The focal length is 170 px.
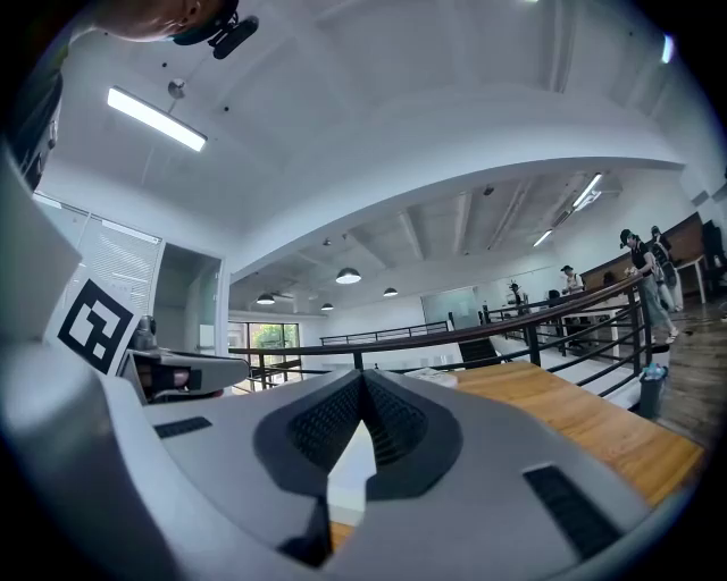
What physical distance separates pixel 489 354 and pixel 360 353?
554.7 centimetres

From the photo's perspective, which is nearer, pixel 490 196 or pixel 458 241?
pixel 490 196

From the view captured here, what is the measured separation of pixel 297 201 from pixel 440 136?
67.38 inches

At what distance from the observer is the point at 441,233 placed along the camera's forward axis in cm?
483.2

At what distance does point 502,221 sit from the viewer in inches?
154.55

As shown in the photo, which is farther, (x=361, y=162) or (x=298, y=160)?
(x=298, y=160)

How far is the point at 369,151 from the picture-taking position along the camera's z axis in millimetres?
1553

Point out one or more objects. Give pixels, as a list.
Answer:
- pale sheet [348, 482]

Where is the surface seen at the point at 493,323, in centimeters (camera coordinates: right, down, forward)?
(87.5, 25.3, 97.3)

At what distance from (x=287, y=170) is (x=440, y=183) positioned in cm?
214.2

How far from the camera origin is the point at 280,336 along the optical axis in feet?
21.313

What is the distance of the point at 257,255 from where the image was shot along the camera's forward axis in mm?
2017

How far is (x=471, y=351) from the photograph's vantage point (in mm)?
4874

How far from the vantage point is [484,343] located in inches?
202.83

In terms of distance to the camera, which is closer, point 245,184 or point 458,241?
point 245,184

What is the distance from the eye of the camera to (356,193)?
58.98 inches

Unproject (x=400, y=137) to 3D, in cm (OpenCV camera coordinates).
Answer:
(38.7, -155.0, 142.8)

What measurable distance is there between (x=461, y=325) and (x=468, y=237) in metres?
3.161
